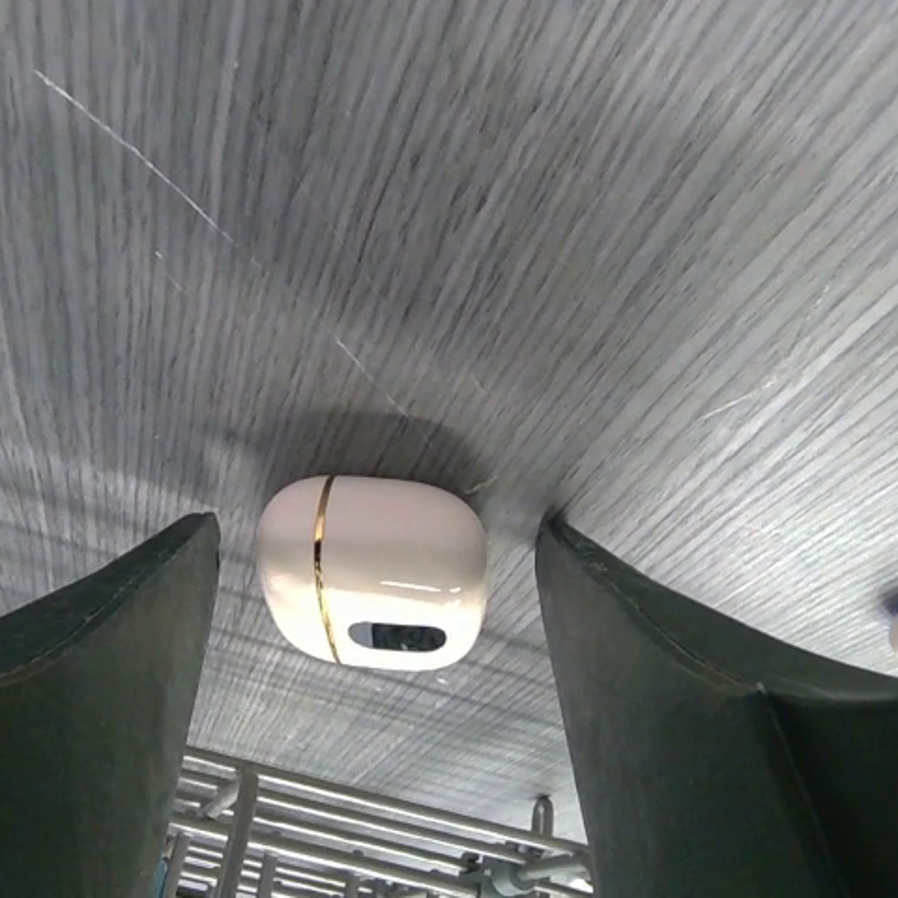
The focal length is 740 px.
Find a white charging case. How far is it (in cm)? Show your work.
Pixel: (371, 565)
Edge pixels: (260, 572), (485, 572)
Size in the image = 485 - 260 = 225 px
Actual size ≈ 4.1 cm
Distance = focal length · actual size / size in the image = 740 · 4.1 / 225 = 13.5 cm
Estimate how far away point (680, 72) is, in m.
0.078
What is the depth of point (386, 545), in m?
0.128
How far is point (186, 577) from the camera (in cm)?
12.4
